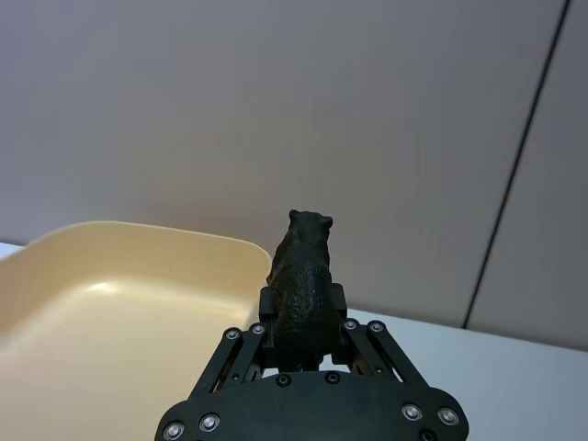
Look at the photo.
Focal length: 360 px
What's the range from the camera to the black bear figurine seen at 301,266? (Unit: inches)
6.1
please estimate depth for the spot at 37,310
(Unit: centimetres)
37.0
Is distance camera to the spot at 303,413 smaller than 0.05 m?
No.
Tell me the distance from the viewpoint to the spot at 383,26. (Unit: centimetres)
31.0
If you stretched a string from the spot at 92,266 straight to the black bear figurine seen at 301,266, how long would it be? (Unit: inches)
14.0
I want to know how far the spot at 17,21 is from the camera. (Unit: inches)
14.5
